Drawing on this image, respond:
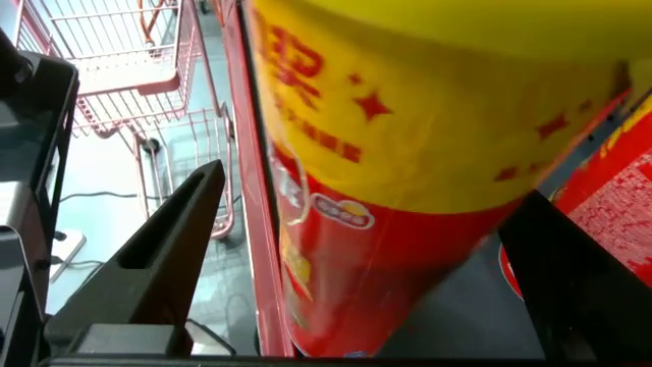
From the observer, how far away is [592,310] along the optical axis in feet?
0.231

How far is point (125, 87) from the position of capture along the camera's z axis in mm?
641

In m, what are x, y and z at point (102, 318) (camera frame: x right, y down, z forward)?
(-0.044, 0.026, 0.064)

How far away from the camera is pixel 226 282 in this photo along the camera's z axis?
1145 mm

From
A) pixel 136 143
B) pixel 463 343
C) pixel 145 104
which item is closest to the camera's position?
pixel 463 343

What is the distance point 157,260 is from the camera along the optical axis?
79mm

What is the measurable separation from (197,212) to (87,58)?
3.442ft

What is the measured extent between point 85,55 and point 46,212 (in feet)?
2.579

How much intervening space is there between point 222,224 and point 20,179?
0.883m

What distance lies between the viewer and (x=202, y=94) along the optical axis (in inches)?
58.06

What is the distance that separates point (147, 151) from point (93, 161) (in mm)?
233

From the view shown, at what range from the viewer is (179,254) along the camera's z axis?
0.284 ft

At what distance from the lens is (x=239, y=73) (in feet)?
1.211

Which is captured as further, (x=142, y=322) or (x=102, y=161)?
(x=102, y=161)

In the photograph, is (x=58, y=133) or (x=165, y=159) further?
(x=165, y=159)

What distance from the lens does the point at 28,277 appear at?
305 millimetres

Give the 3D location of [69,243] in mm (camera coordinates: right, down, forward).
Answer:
(-906, 210, 1171)
